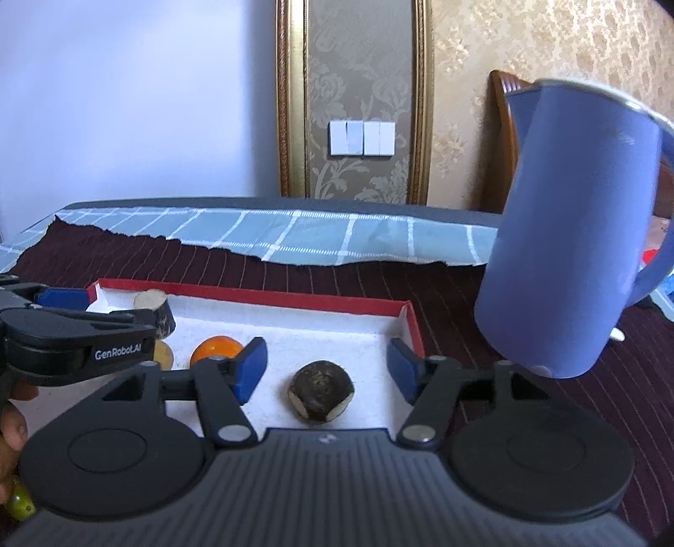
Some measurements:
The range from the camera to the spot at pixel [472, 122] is 819 mm.
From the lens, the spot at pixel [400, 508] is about 37 mm away.
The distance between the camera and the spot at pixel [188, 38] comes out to 647 mm.
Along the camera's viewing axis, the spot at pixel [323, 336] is 258 mm out.
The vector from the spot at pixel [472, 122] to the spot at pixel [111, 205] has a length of 1035 mm.
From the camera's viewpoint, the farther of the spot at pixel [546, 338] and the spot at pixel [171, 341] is the spot at pixel [171, 341].
